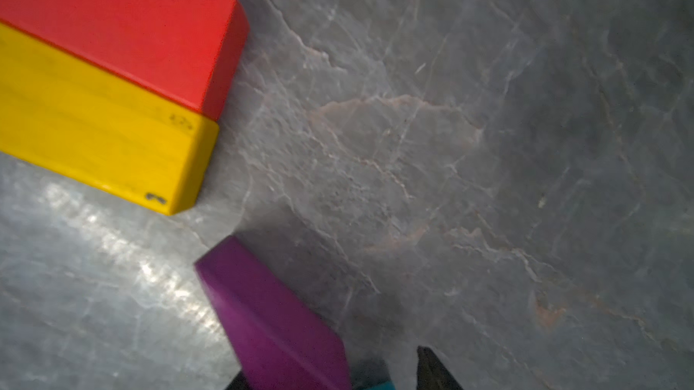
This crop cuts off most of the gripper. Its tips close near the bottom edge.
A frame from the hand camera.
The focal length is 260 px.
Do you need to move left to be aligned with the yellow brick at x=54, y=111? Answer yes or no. yes
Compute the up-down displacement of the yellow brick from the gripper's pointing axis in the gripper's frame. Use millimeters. up 82 millimeters
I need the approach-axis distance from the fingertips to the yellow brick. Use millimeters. 7 millimeters
